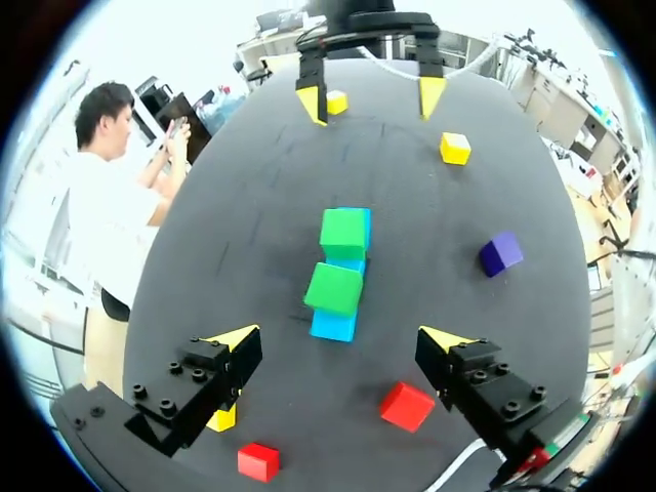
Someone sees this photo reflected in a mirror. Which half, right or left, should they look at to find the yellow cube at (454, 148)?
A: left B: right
A

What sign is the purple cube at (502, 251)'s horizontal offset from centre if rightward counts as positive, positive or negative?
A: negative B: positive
B

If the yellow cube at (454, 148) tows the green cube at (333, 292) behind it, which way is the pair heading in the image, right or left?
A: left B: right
B

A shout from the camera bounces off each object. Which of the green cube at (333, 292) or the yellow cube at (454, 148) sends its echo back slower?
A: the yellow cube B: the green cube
A

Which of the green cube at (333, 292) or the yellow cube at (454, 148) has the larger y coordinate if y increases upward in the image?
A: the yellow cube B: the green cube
A

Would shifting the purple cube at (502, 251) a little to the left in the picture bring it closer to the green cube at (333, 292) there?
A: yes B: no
A

